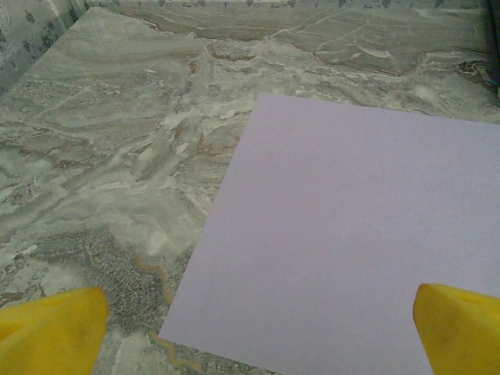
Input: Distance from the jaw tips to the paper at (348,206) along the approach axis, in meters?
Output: 0.096 m
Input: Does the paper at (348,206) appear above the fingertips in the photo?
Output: yes
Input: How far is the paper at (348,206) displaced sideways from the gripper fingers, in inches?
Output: 2.2 in right
